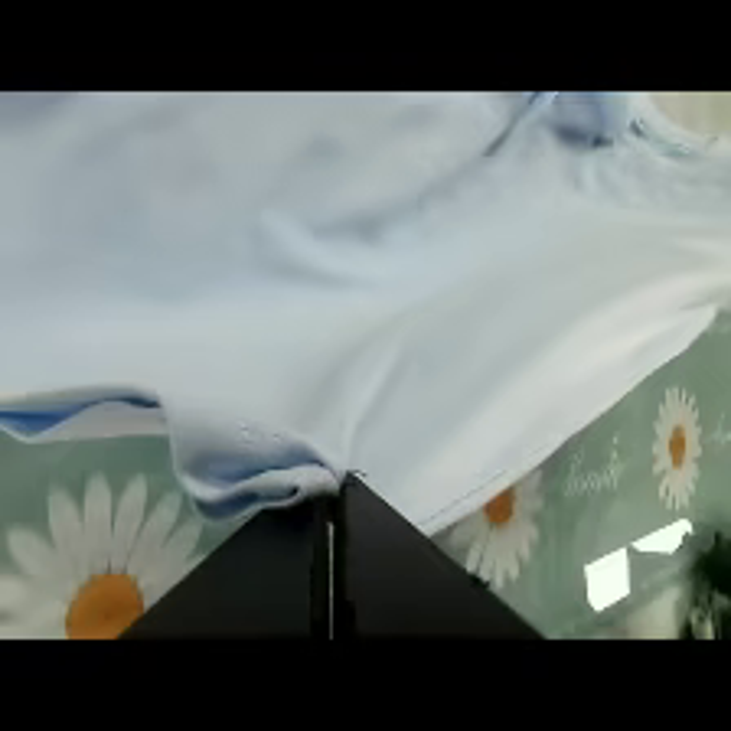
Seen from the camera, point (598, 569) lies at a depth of 67.7 centimeters.
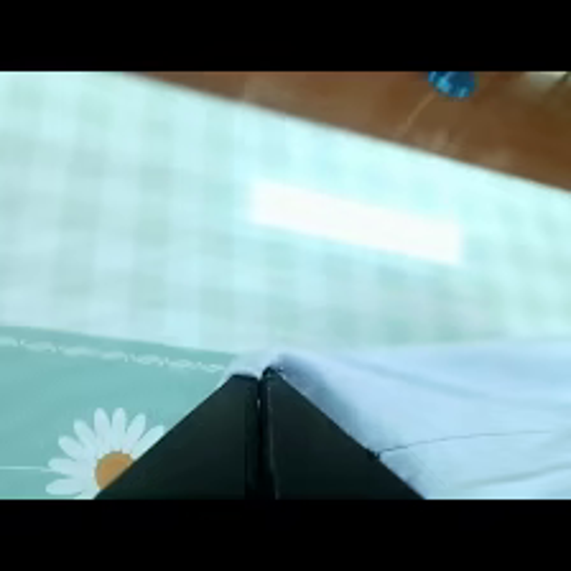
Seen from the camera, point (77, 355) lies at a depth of 57.9 centimeters.
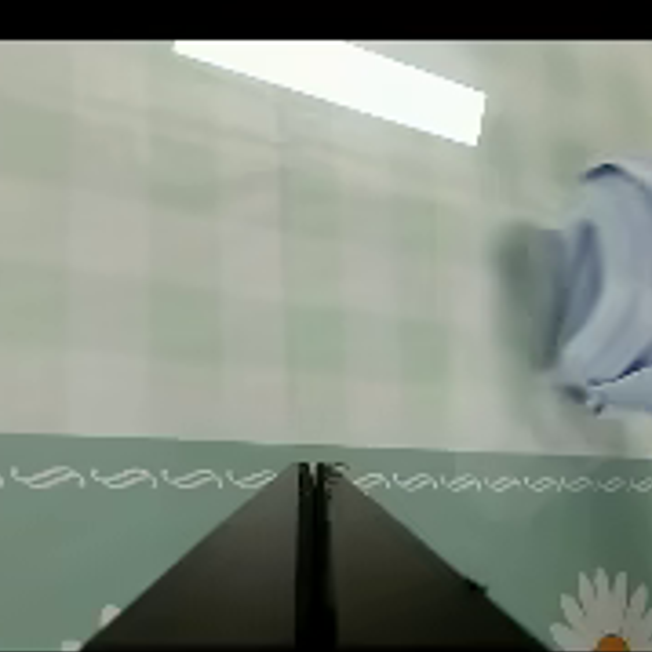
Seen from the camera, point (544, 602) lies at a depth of 52.5 centimeters.
